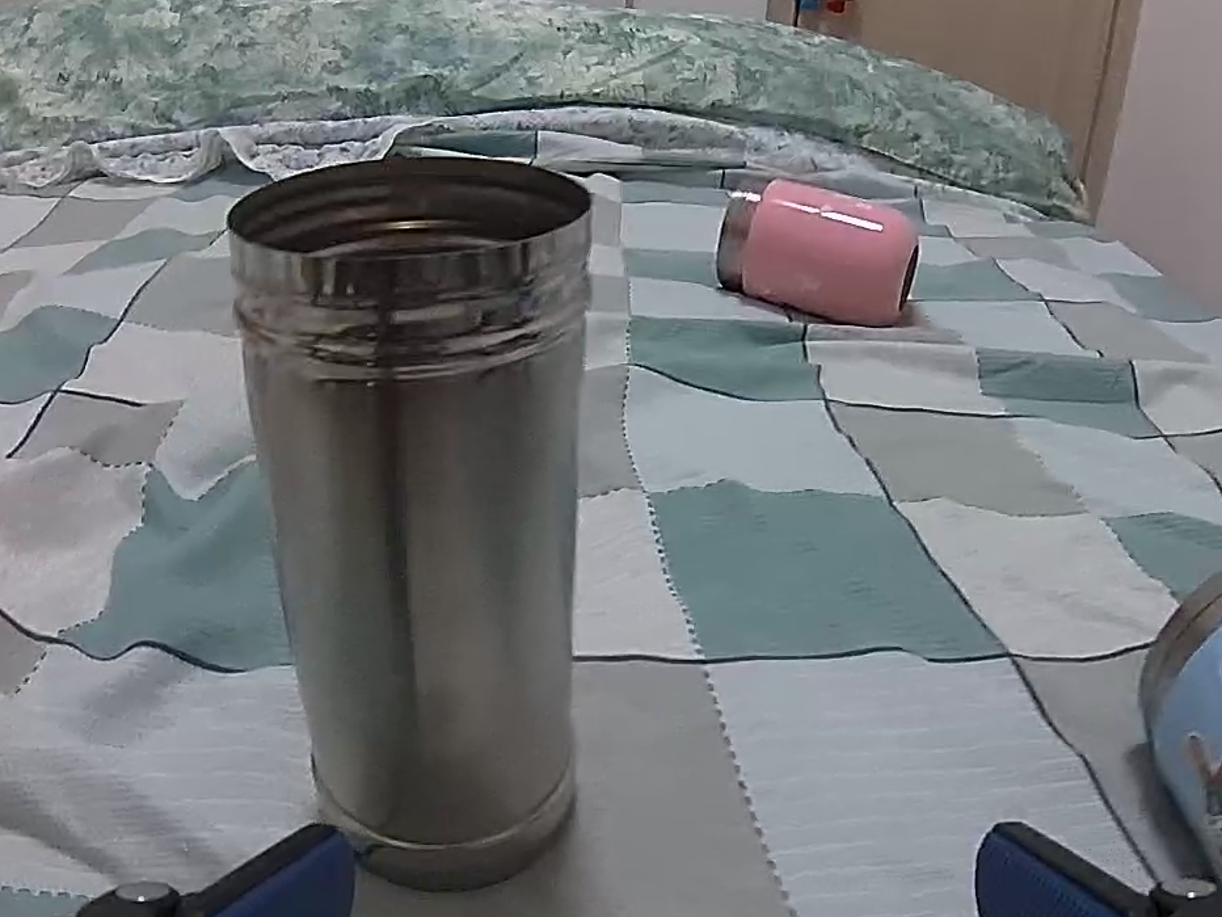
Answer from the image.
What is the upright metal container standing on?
A patchwork-patterned bed cover
Which has more distance from the camera: the green floral quilt located at (411,71) or the tall steel cup located at (417,517)?
green floral quilt
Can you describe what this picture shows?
A tall open stainless steel container stands on a checked bed cover, with a pink container lying on its side behind it, part of a light blue object at the right edge, a green patterned bundle of fabric at the back, and two gripper fingers at the bottom.
is the tall steel cup located at (417,517) over 8 centimeters wide
Return a boolean.
False
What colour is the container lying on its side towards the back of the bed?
Pink
